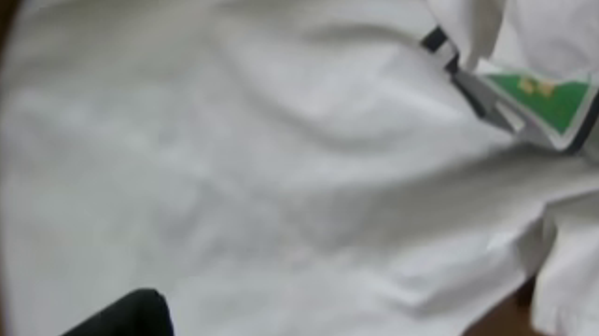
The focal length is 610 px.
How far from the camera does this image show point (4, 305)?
252 mm

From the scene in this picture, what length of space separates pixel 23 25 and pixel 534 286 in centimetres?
27.0

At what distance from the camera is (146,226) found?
10.25 inches

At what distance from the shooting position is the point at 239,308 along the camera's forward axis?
26.6 cm

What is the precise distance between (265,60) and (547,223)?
15.6 centimetres

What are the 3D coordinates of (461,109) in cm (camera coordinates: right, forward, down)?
(8.2, 29.6, -2.9)

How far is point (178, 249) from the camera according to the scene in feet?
0.862

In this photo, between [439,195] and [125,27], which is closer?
[125,27]

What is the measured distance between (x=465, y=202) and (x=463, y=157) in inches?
1.02

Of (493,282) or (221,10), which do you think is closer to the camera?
(221,10)

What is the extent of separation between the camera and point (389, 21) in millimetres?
296

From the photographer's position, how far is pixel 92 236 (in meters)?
0.256

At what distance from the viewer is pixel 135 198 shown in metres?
0.260

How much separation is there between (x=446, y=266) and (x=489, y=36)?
0.115 meters

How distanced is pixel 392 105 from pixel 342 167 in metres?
0.040

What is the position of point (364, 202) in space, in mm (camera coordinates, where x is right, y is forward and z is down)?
(31, 284, 16)

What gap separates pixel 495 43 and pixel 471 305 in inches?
5.11

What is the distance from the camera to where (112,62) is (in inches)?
10.26

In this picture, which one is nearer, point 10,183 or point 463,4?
point 10,183

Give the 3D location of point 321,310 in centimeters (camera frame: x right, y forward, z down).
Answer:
(1.1, 27.3, 6.2)

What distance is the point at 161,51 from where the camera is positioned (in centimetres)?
26.4
